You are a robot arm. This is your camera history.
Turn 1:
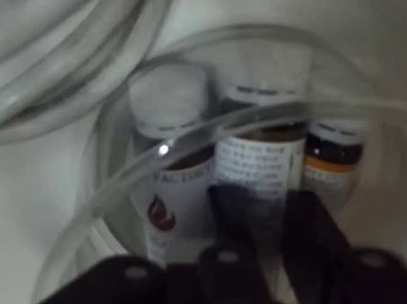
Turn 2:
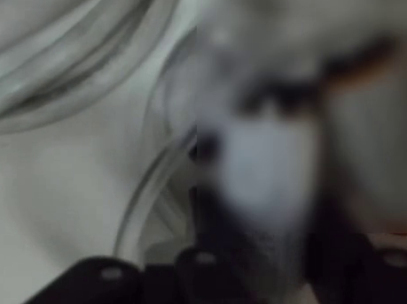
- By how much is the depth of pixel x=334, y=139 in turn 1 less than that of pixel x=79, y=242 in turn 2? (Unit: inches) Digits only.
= 1.7
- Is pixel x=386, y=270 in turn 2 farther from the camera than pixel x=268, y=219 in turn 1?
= no
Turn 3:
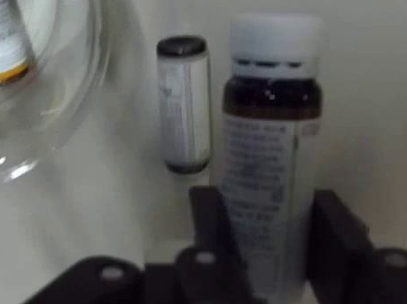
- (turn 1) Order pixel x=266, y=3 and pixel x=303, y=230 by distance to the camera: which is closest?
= pixel x=303, y=230
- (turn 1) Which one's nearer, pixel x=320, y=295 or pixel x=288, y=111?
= pixel x=320, y=295
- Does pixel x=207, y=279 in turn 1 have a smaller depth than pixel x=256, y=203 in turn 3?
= yes
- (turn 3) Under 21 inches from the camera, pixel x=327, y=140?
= yes
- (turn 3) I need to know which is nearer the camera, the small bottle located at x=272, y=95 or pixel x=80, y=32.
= small bottle located at x=272, y=95
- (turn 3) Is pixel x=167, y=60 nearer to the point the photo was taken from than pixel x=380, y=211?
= yes
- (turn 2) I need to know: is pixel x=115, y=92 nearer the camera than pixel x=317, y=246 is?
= no
